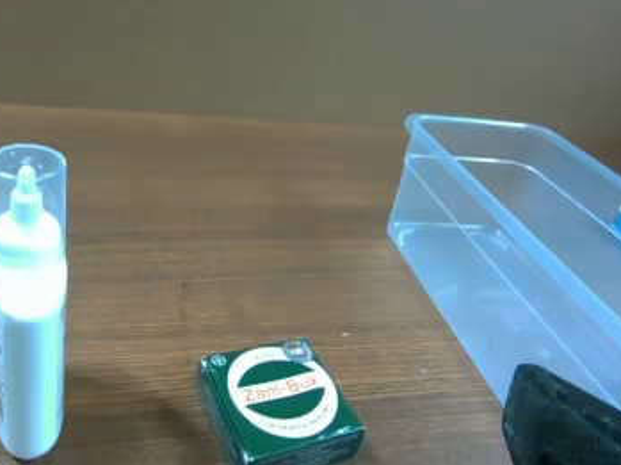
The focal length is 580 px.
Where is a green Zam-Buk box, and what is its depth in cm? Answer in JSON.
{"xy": [287, 424], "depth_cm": 27.0}
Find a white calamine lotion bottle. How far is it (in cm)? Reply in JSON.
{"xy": [25, 168], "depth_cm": 21.1}
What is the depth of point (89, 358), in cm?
31.7
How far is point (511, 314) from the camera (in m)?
0.33
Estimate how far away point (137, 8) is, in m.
0.56
